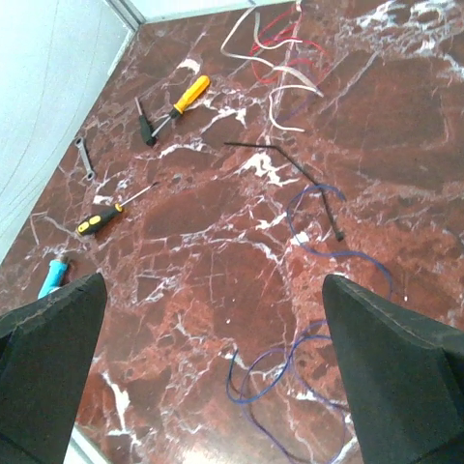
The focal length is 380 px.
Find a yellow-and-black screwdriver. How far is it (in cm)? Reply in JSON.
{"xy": [199, 86], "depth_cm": 61.5}
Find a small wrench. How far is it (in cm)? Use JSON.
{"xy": [79, 142], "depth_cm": 76.7}
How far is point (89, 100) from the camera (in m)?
0.85
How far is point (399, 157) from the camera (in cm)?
40.1
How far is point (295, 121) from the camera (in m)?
0.50
